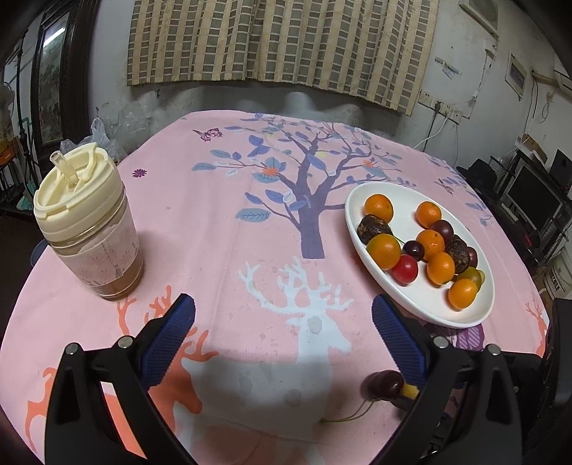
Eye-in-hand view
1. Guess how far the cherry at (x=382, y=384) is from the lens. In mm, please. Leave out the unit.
126
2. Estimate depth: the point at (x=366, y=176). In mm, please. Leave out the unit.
400
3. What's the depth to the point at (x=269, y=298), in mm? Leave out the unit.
191
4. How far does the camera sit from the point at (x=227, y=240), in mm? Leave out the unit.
231
